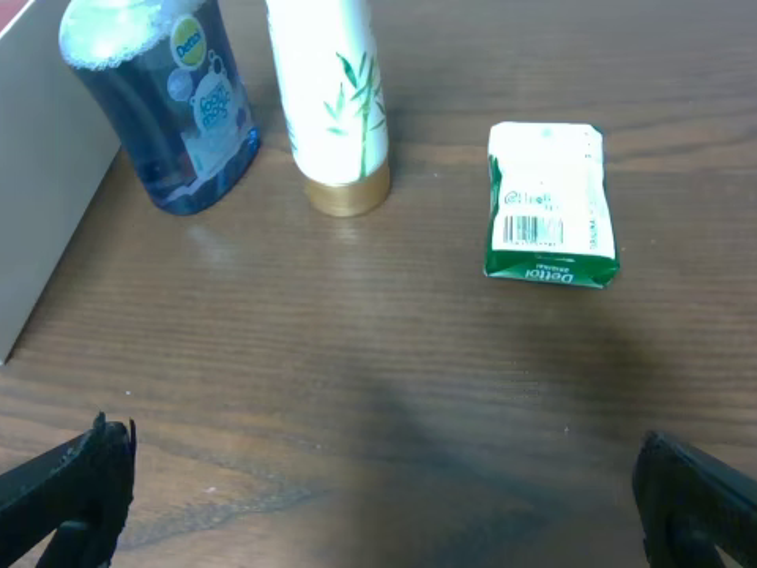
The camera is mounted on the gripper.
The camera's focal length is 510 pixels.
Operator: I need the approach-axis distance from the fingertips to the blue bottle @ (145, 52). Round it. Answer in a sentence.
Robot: In the gripper's forward direction, the gap from the tips to the blue bottle @ (145, 52) measures 0.16 m.
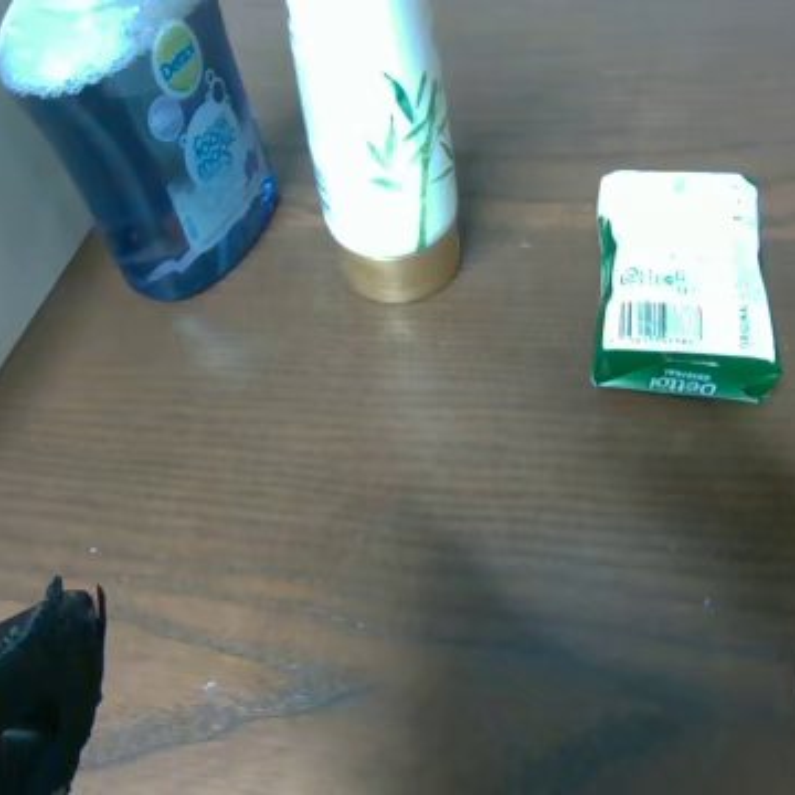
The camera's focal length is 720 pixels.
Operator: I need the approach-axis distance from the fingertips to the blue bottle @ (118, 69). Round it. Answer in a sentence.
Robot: In the gripper's forward direction, the gap from the tips to the blue bottle @ (118, 69) measures 0.16 m.
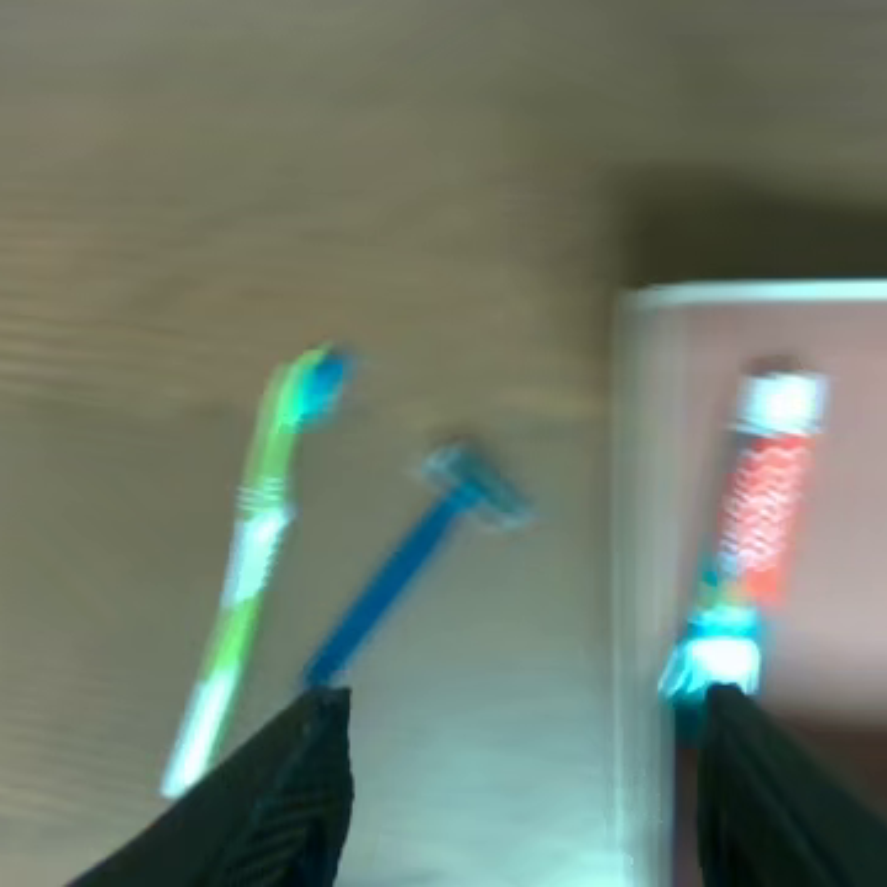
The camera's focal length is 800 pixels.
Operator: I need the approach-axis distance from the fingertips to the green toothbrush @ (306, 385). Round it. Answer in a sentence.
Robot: In the gripper's forward direction, the gap from the tips to the green toothbrush @ (306, 385) measures 0.25 m.
